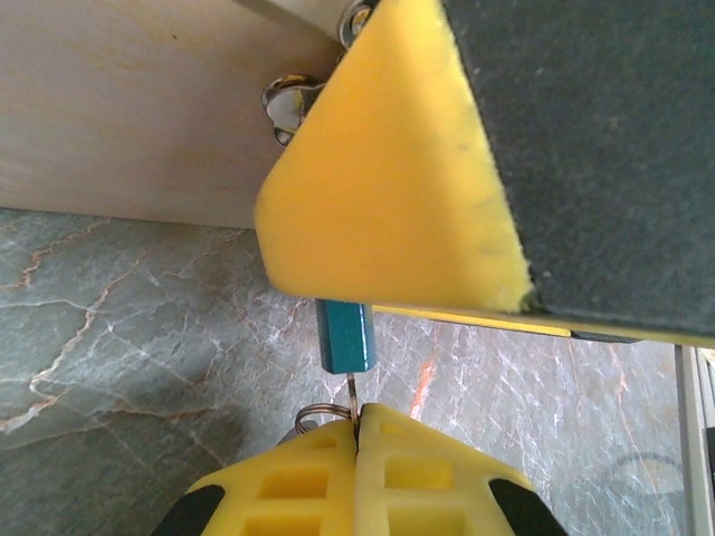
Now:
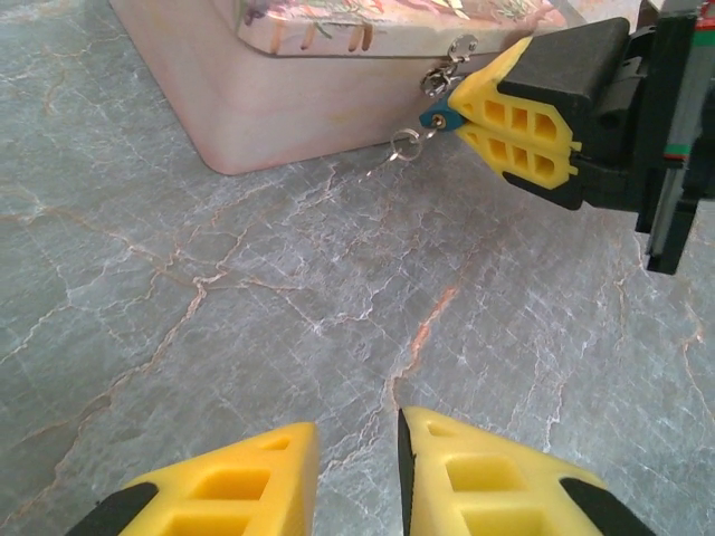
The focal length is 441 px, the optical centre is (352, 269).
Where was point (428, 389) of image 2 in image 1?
out of view
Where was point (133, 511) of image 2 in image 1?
on the gripper
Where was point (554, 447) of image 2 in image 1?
out of view
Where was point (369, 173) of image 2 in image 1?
hidden
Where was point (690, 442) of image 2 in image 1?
[646, 518]
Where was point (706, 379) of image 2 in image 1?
[638, 432]
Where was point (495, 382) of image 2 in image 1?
hidden
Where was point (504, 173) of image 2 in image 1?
moved
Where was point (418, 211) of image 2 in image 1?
hidden
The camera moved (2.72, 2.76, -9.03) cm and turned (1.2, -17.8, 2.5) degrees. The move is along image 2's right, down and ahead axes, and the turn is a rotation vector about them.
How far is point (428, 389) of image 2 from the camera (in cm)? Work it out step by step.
In image 1: out of view, so can't triangulate
Depth by eye ≈ 20.5 cm
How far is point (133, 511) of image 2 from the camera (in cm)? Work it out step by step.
In image 1: it moves with the camera, so can't triangulate
Depth by eye ≈ 5.9 cm
